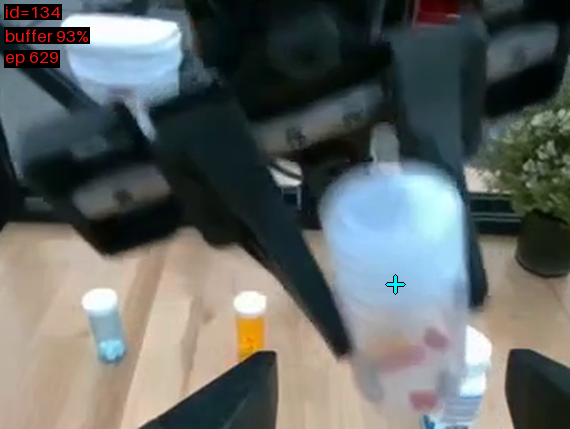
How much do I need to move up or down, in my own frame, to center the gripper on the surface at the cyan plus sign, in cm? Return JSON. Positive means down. {"down_cm": -1.5}
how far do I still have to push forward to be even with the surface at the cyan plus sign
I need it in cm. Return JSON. {"answer_cm": 1.0}
